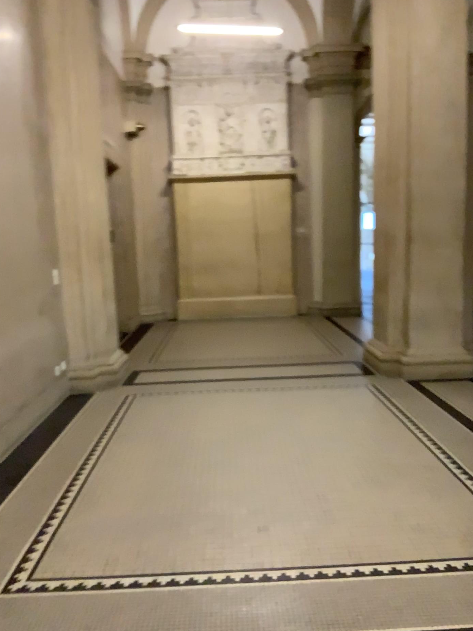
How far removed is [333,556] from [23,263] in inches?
126

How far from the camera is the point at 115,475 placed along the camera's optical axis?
3.44 meters

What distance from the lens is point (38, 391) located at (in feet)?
15.2

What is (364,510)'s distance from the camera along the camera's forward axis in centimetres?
287

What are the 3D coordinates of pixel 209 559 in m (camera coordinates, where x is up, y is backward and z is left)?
(-1.11, -2.50, 0.12)

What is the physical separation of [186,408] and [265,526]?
2.07 meters

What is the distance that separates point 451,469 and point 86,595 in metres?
2.19

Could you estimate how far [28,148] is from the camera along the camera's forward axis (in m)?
4.65

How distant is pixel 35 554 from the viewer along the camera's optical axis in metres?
2.60

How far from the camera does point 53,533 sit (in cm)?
278

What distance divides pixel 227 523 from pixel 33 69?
423cm

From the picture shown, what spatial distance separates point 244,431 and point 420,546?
1.80 m

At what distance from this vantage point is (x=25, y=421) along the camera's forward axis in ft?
13.9

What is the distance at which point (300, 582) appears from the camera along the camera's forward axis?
2.31m

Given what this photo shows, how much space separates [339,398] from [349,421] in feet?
2.04

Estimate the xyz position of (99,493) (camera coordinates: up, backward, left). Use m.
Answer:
(-1.04, -3.21, 0.80)

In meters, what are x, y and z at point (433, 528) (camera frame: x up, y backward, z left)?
(-1.03, -2.67, -0.96)

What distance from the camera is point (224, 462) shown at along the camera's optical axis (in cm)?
358
